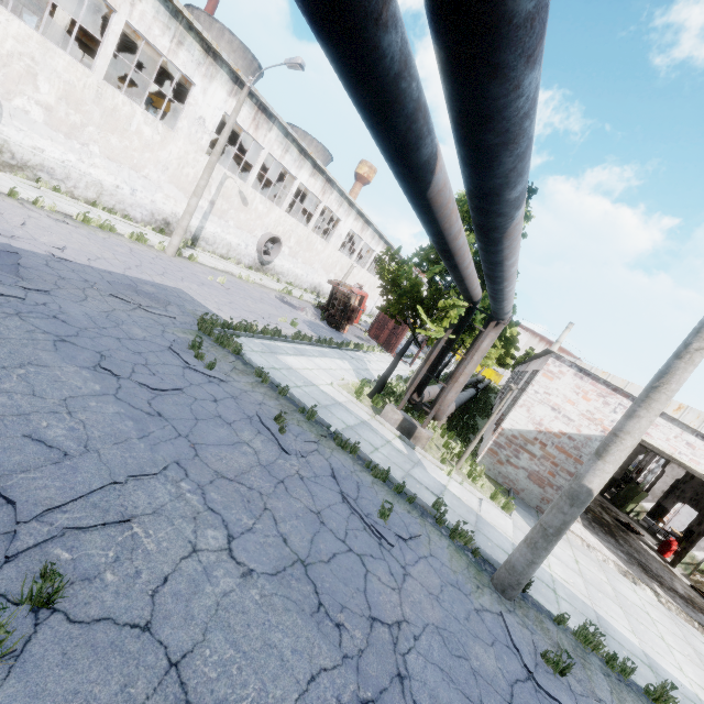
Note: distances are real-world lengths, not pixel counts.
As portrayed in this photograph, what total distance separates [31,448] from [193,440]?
2.05m

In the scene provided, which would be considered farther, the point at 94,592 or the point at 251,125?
the point at 251,125

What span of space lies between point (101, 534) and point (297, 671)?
2.44 m

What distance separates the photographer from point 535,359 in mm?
19781

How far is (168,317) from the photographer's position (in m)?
10.0

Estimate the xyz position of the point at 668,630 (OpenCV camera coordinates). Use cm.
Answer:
(827, 729, 920)

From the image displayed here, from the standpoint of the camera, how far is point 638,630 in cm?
829

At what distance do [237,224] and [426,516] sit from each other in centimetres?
2375

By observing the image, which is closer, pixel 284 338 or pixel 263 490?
pixel 263 490

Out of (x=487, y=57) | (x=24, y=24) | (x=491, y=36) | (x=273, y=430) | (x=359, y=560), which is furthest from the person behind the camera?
(x=24, y=24)

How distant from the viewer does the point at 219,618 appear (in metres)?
3.54

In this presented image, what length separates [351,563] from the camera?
5.22m

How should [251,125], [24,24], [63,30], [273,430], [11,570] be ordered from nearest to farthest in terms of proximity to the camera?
[11,570] → [273,430] → [24,24] → [63,30] → [251,125]

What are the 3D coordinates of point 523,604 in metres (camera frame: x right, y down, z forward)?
(3.20, 4.73, 6.59)

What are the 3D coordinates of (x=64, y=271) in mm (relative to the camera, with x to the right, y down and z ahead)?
(-7380, -2074, 9031)

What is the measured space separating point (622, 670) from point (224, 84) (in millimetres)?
27057

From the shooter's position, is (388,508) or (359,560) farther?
(388,508)

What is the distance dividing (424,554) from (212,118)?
2349cm

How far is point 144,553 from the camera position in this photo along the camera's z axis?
12.2 ft

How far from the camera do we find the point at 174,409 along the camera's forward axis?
20.6ft

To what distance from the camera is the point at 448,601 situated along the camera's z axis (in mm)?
5629

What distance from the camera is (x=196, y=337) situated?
29.1 feet

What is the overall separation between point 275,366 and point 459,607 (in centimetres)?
779
